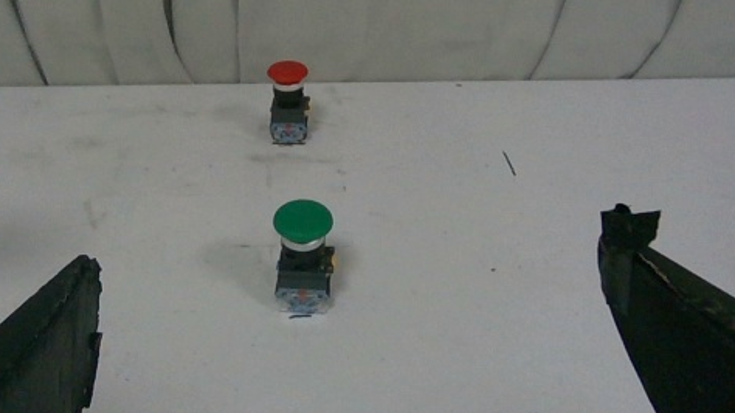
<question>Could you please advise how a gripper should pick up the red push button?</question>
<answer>Please grip it gently by the sides of its dark body and avoid pressing down on the red cap.</answer>
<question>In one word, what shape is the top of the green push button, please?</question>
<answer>Round</answer>
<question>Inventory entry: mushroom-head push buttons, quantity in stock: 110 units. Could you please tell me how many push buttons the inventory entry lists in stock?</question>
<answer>The inventory entry lists 110 units in stock.</answer>
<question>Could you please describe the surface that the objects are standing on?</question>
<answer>They are standing on a flat, white surface with some dark marks and smudges.</answer>
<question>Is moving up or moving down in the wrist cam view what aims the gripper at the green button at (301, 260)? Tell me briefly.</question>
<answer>Camera frame says down.</answer>
